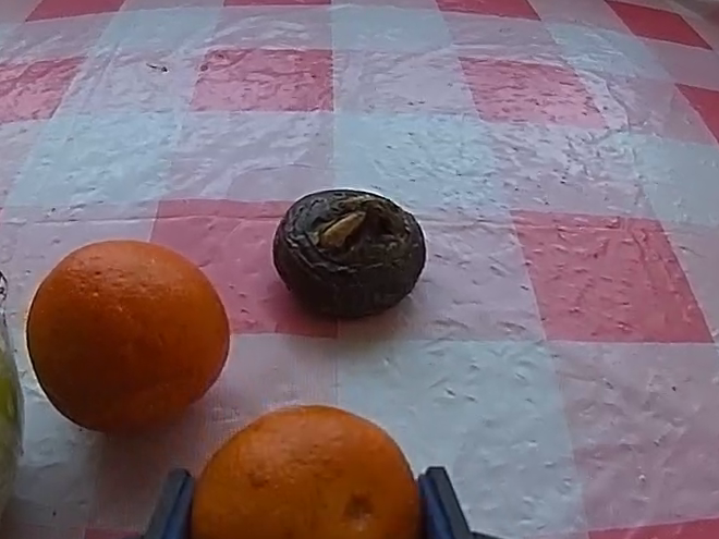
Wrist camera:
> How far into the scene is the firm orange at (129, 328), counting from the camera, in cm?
That's 13.1 cm.
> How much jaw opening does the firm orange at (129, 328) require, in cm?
4.3 cm, roughly.
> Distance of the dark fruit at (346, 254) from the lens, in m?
About 0.168 m from the camera.
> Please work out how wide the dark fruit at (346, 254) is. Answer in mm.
My estimate is 40 mm.
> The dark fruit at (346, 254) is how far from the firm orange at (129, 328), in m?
I get 0.061 m.
